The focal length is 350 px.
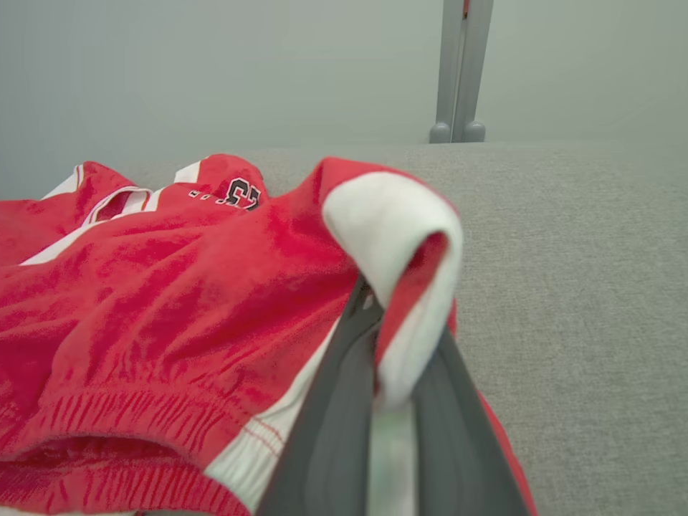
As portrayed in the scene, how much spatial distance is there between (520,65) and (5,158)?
39.96 inches

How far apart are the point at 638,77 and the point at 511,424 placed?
0.73 metres

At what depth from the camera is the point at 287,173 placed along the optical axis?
1.074 ft

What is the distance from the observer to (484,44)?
1.781 ft

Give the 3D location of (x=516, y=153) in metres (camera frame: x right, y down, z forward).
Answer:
(0.170, -0.103, 0.325)

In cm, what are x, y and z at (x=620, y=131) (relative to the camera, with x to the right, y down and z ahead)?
(55.5, -25.5, 63.0)

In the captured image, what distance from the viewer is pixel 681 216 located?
0.752ft

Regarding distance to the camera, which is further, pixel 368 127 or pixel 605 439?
pixel 368 127

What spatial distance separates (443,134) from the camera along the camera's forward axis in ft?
2.15

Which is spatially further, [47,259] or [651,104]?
[651,104]

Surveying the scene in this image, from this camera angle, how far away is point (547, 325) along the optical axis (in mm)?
184

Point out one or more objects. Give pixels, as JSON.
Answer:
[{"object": "garment", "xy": [395, 236]}]

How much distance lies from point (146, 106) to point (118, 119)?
2.59 inches

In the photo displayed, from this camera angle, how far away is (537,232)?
23.2 cm

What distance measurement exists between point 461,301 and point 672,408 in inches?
4.39

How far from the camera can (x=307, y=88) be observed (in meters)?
0.61

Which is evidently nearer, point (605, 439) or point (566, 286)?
point (605, 439)

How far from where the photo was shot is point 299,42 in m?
0.56
